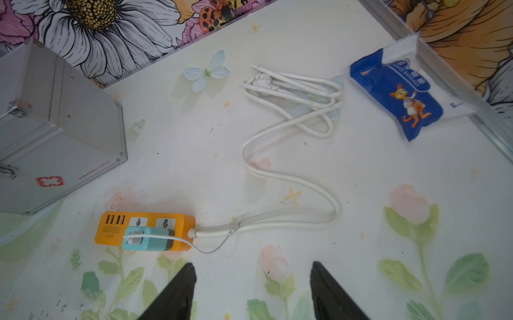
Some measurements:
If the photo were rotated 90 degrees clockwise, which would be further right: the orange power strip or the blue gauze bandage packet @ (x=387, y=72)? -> the blue gauze bandage packet
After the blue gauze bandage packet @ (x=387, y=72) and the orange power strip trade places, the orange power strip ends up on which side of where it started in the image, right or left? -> right
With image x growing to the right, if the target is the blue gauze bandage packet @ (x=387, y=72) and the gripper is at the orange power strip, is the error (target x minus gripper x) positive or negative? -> positive
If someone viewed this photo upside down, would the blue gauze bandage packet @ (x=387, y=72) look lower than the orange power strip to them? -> yes
